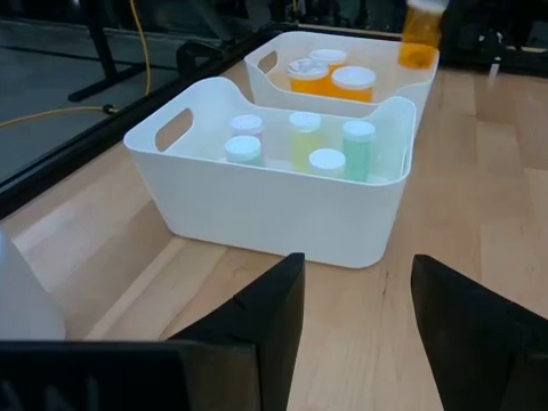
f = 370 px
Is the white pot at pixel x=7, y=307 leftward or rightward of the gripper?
left
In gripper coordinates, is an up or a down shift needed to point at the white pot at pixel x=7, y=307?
down
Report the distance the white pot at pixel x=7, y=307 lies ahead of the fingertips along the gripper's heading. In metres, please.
0.049 m
